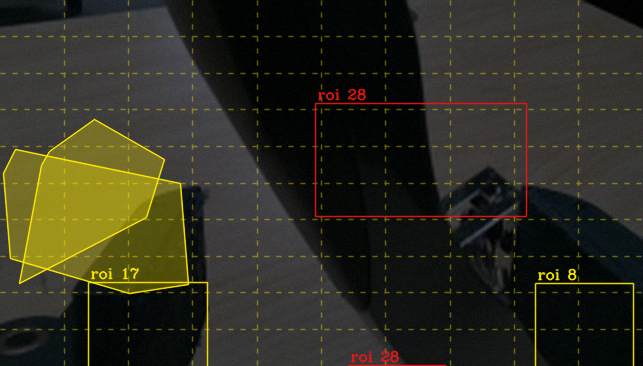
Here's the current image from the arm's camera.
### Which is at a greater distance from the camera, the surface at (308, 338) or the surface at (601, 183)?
the surface at (601, 183)

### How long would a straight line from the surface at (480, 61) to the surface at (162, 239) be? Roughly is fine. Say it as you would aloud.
four hundred eighty-two millimetres

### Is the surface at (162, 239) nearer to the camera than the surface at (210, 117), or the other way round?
the surface at (162, 239)

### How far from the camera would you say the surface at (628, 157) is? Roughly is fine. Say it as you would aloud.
four hundred twenty-three millimetres

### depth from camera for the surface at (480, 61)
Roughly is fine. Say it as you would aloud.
five hundred twenty-one millimetres

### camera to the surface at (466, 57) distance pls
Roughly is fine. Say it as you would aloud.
five hundred twenty-five millimetres

